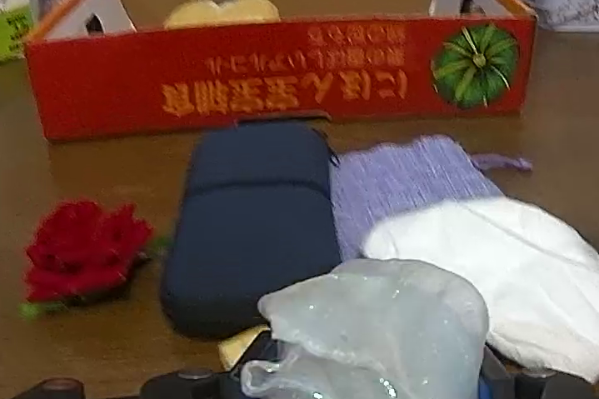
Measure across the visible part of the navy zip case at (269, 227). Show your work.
Physical size ≈ 7.0 cm
Edge pixels: (172, 235), (335, 223)
Apparent size = √((335 - 172)² + (235 - 223)²) = 163 px
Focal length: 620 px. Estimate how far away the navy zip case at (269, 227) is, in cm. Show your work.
Distance = focal length · physical size / apparent size = 620 · 7.0 / 163 = 26.6 cm
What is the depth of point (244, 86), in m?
0.379
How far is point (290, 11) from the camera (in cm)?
58.3
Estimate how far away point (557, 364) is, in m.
0.219
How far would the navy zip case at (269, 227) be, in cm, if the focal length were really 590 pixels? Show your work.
Distance = focal length · physical size / apparent size = 590 · 7.0 / 163 = 25.3 cm
